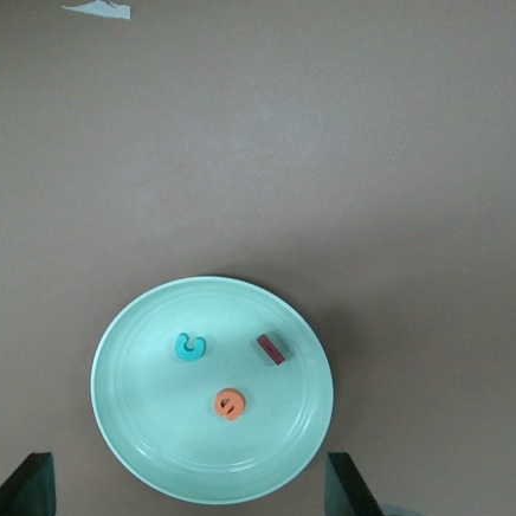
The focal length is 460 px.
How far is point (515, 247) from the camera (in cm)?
35.9
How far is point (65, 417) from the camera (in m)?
0.411
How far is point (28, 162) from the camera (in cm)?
37.4
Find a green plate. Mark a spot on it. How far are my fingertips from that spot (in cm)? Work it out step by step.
Where the fingertips would meet: at (191, 462), depth ≈ 16.4 cm
Green plate: at (160, 423), depth ≈ 39.7 cm
Forward = object depth − fingertip depth = 39.7 − 16.4 = 23.3 cm
Right of the fingertips ≈ -4.2 cm
Down from the fingertips ≈ 5.4 cm
Straight-line distance = √(forward² + right² + down²) = √(23.3² + (-4.2)² + 5.4²) = 24.3 cm
